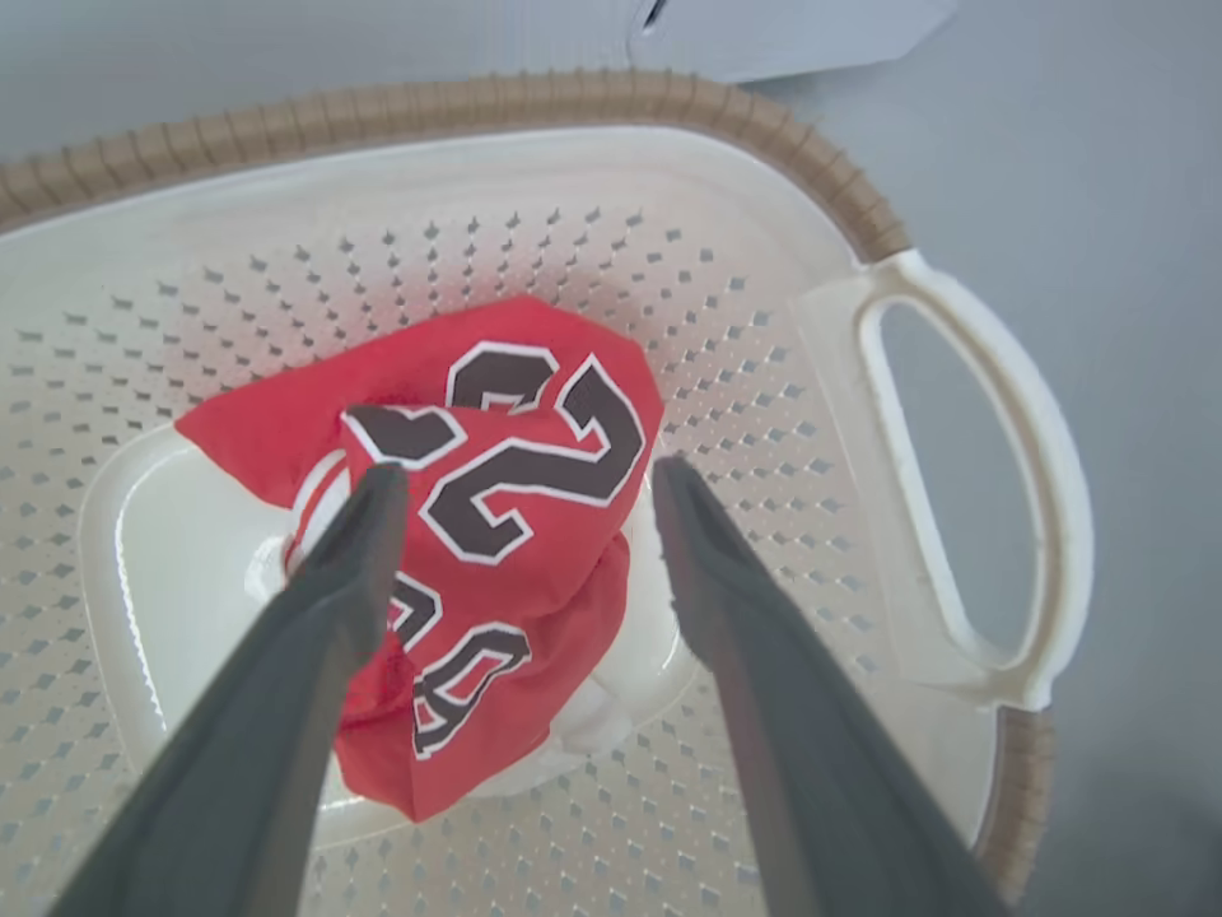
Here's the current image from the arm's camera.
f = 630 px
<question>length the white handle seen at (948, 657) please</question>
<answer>11.5 centimetres</answer>
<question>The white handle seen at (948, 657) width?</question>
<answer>5.6 centimetres</answer>
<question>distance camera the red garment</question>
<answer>19.5 centimetres</answer>
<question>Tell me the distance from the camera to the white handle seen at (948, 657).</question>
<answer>16.4 centimetres</answer>
